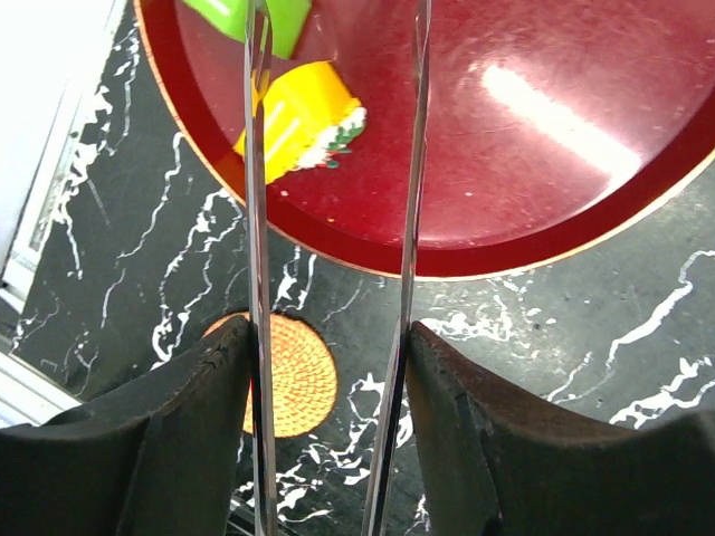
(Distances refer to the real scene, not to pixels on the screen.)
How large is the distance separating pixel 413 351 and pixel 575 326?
19.5 centimetres

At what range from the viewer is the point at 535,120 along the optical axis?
0.823ft

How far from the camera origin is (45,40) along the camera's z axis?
0.27 meters

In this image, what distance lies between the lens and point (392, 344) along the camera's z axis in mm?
306

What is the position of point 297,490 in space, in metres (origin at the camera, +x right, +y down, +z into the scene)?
(-0.045, 0.169, 0.362)

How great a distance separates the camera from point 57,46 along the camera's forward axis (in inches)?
10.84

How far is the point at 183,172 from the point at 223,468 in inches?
8.80

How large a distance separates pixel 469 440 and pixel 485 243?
20.3 cm

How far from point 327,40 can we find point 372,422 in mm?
240

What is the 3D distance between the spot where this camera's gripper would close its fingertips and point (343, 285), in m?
0.15

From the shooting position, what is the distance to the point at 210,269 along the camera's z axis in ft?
1.02

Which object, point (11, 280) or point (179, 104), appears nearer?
point (179, 104)

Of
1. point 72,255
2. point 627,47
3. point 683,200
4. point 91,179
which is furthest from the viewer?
point 72,255

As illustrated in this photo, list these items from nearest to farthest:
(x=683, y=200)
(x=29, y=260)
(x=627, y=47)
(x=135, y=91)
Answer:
(x=627, y=47) < (x=683, y=200) < (x=135, y=91) < (x=29, y=260)

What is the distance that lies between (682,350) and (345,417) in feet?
0.68

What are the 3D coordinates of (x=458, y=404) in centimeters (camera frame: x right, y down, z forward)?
(1.8, 2.4, 8.6)

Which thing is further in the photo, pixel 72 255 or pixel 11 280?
pixel 11 280

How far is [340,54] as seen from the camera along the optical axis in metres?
0.26

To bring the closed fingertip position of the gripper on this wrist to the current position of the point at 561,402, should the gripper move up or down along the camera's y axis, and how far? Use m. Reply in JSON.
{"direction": "down", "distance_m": 0.064}

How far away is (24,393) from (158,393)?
38.6 centimetres

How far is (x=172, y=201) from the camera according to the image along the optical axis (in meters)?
0.30

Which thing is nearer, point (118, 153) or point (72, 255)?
point (118, 153)

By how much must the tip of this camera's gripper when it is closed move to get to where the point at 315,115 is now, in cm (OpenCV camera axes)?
(-1.0, -9.0, 7.7)

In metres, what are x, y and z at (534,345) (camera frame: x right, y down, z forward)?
(0.106, 0.047, 0.294)

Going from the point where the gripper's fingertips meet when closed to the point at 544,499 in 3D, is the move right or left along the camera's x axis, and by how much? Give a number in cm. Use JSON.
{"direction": "right", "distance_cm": 3.1}

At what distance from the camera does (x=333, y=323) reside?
310mm

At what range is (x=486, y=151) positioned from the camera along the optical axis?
260mm
